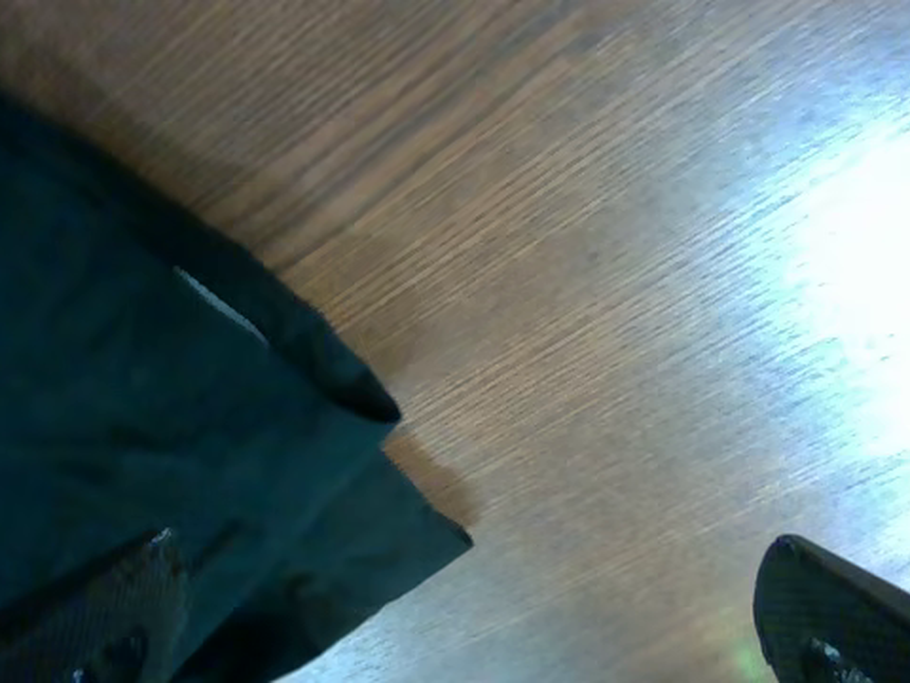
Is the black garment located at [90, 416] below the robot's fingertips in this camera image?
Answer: No.
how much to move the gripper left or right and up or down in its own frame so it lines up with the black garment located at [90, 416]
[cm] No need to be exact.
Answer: The gripper should go 14 cm to the left and 5 cm down.
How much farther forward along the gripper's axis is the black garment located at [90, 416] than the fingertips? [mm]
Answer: 119 mm more.
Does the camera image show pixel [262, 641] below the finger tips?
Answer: Yes.
